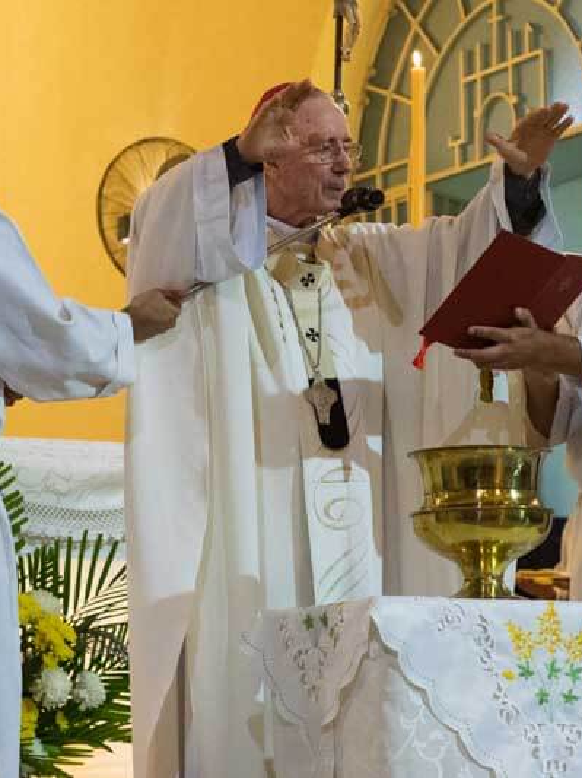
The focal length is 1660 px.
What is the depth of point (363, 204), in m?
3.867
